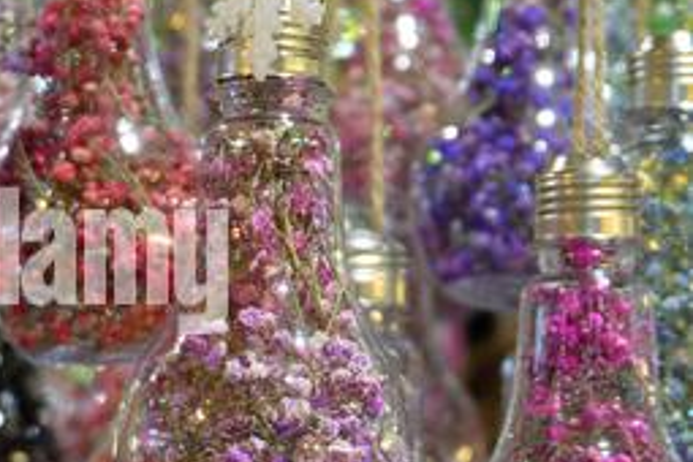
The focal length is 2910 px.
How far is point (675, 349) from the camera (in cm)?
78.1
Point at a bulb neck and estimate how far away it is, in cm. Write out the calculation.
Position in the image: (275, 99)
Edges: (218, 96), (330, 99)
Size in the image = sqrt((330 - 218)^2 + (99 - 96)^2) = 112 px
Actual size: about 2.8 cm
Depth = focal length * actual size / size in the image = 2910 * 2.8 / 112 = 72.7 cm
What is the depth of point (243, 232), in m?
0.724
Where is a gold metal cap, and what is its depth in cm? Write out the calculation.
Position in the image: (588, 202)
Edges: (536, 202), (640, 199)
Size in the image = sqrt((640 - 536)^2 + (202 - 199)^2) = 104 px
Actual size: about 2.6 cm
Depth = focal length * actual size / size in the image = 2910 * 2.6 / 104 = 72.8 cm
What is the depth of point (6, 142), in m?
0.799
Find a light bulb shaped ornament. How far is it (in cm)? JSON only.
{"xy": [270, 376], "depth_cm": 69.8}
